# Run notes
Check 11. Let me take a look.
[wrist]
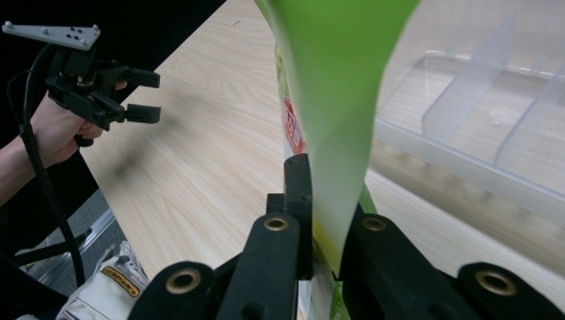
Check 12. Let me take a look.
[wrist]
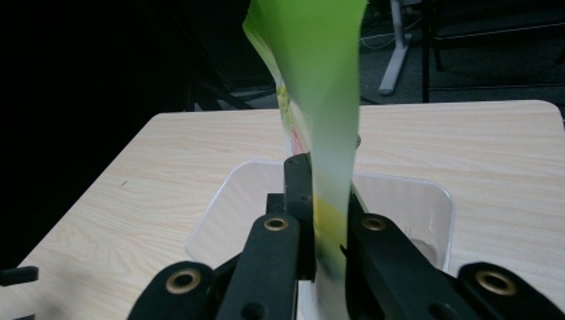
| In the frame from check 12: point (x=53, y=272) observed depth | 501 mm |
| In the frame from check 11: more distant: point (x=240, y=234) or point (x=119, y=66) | point (x=119, y=66) |
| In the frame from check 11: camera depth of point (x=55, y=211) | 393 mm |
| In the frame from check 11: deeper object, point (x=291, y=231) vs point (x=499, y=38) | point (x=499, y=38) |
